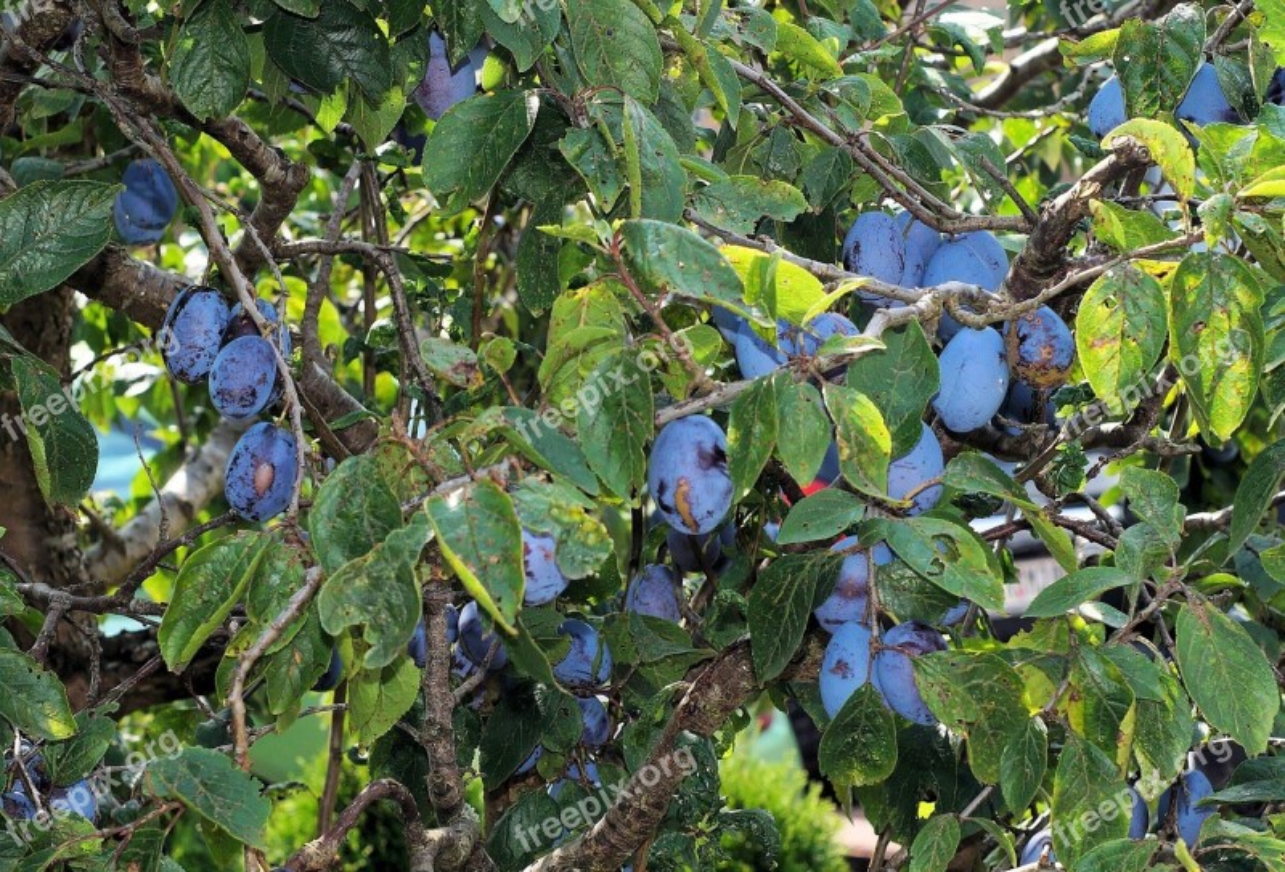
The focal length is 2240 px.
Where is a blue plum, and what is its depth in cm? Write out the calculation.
Position in the image: (691, 474)
Edge pixels: (689, 416), (694, 533)
Apparent size = sqrt((694 - 689)^2 + (533 - 416)^2) = 117 px
Physical size: about 4.0 cm
Distance from the camera = focal length * physical size / apparent size = 2240 * 4.0 / 117 = 76.6 cm
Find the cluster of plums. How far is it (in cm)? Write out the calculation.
Position in the image: (236, 391)
Edge pixels: (199, 286), (278, 513)
Apparent size = sqrt((278 - 199)^2 + (513 - 286)^2) = 240 px
Physical size: about 9.5 cm
Distance from the camera = focal length * physical size / apparent size = 2240 * 9.5 / 240 = 88.7 cm
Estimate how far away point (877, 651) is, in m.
0.783
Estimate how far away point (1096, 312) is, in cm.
71.6
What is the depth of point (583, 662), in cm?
94.7
